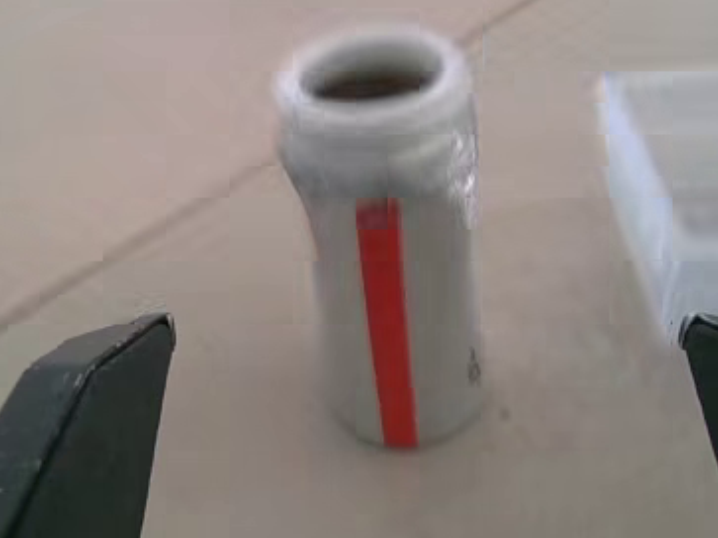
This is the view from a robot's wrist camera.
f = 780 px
Question: From the camera's point of view, which is nearer: pixel (404, 115) or pixel (402, 507)?
Answer: pixel (404, 115)

Question: If I'm looking through this camera, how far away is pixel (693, 343) in centimeters? Just the number.
Answer: 10.5

Question: How far is pixel (422, 333) from where the picture was taken in centimeters? Just the number.
Answer: 20.4

Question: Less than 30 centimeters from the camera: is that where pixel (408, 299) is? Answer yes or no.
Answer: yes

